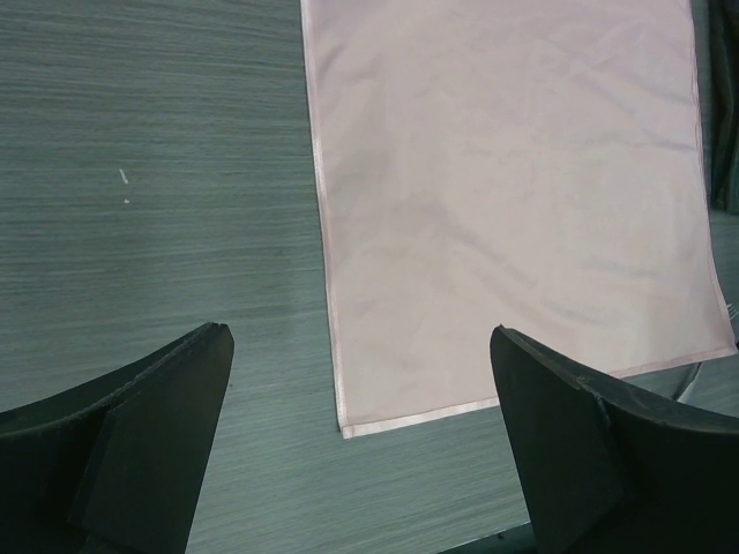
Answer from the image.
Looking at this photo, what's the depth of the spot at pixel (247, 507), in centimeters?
34.2 centimeters.
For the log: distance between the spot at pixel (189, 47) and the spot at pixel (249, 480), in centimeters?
33.0 centimeters.
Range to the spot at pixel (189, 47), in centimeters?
33.7 centimeters.
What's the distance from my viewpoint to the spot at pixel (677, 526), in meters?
0.065 meters.
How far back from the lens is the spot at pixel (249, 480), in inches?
13.5 inches.
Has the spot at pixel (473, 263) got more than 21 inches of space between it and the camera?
Nope.
